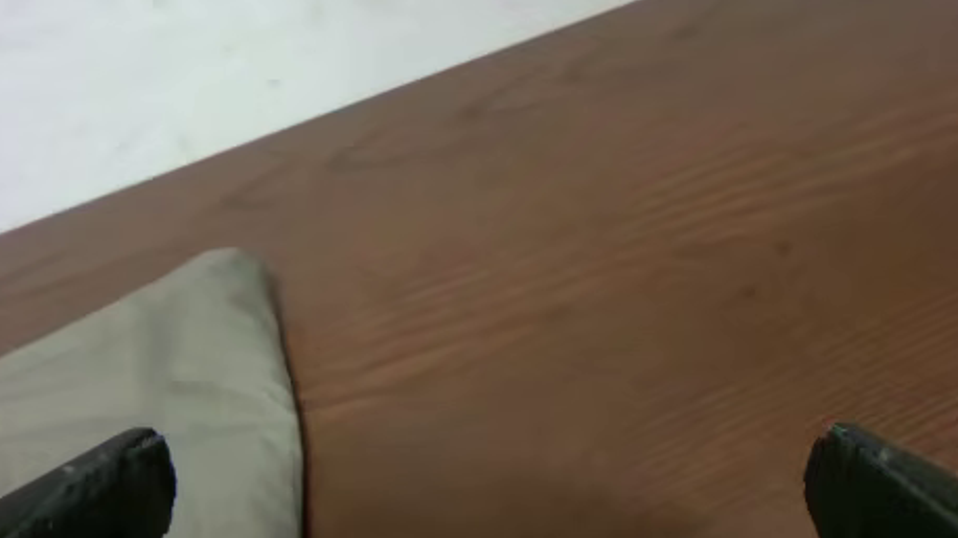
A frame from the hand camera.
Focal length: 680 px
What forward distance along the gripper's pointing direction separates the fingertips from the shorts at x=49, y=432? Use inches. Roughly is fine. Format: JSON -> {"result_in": 7}
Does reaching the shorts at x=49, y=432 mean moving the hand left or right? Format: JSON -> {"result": "left"}
